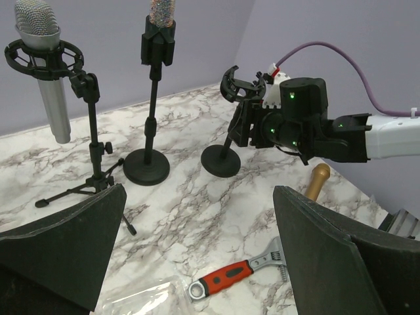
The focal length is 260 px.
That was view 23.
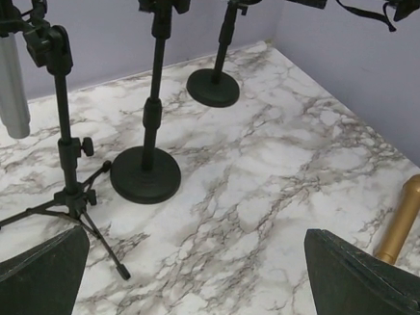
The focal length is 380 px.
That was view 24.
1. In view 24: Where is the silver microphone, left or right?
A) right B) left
B
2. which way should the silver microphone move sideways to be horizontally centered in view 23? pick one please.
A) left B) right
B
